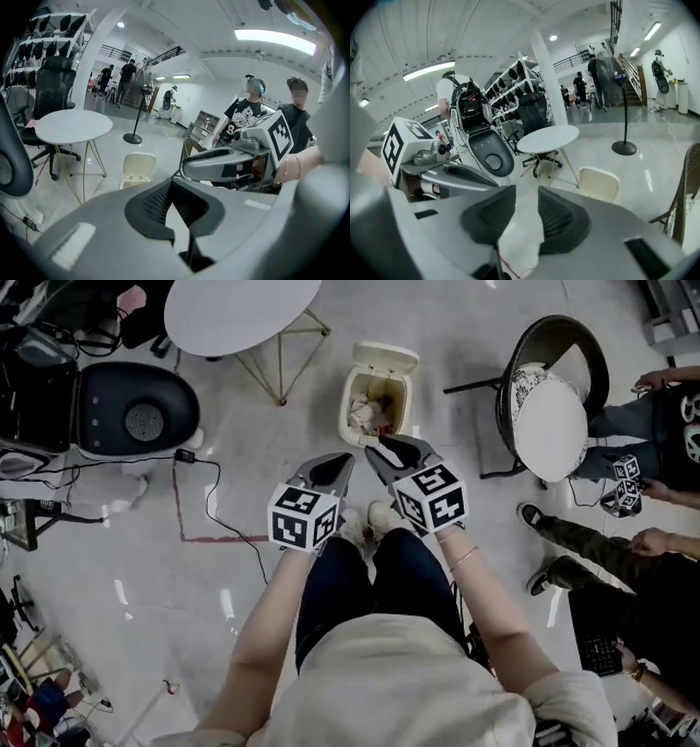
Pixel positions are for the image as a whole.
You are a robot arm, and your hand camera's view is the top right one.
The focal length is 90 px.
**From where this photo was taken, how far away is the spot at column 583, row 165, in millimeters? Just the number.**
1139

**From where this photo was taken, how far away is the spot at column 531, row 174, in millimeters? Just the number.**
1338

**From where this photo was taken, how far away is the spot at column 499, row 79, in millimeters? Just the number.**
2021

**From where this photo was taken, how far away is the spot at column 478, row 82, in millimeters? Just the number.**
3722

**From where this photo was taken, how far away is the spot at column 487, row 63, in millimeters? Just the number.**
2640

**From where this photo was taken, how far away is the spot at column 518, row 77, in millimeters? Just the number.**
1731

